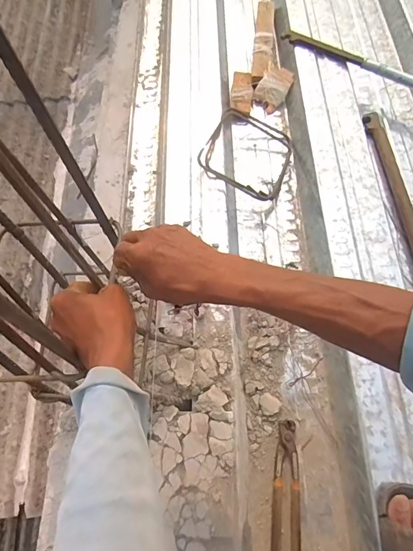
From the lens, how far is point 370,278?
2.369 feet

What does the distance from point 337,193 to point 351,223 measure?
0.252ft

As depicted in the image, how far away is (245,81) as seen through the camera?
1.038m

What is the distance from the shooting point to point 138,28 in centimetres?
115.9

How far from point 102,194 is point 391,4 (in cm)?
115.2

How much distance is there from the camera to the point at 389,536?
524 mm

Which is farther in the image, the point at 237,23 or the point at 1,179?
the point at 1,179

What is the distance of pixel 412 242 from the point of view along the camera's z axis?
0.798 m

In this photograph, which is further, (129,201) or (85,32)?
(85,32)

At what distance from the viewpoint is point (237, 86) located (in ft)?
3.425

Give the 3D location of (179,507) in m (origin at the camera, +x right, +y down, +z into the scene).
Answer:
(-0.040, 0.336, 0.551)

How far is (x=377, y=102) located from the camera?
103.0 centimetres

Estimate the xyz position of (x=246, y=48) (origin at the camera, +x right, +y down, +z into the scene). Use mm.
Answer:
(120, -680, 1138)

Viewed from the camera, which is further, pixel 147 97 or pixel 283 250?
pixel 147 97

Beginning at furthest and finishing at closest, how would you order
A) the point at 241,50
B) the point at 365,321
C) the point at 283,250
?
the point at 241,50, the point at 283,250, the point at 365,321

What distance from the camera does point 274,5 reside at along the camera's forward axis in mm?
1211

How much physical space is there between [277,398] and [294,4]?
3.850ft

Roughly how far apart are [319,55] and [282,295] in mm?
959

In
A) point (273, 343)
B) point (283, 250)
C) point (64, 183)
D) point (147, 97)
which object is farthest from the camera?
point (64, 183)

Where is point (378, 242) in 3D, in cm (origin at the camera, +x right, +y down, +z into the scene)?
(34.1, -6.5, 75.1)

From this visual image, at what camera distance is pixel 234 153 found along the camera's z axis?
96.0 cm

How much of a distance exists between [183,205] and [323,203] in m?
0.298

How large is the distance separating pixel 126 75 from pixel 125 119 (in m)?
0.164
